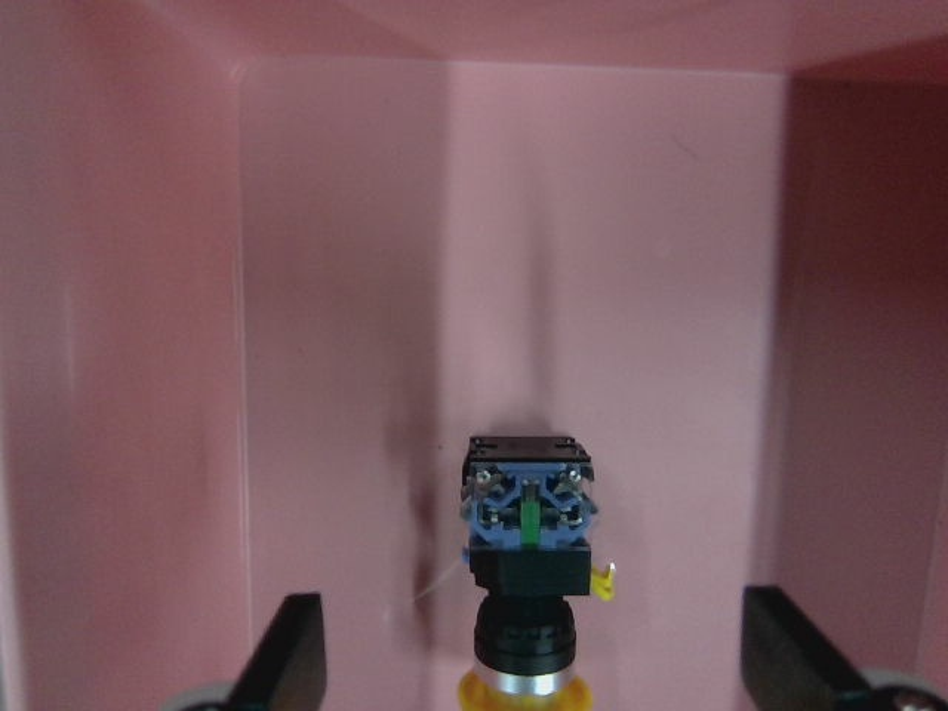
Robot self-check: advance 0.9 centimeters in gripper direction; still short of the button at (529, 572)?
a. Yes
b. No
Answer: a.
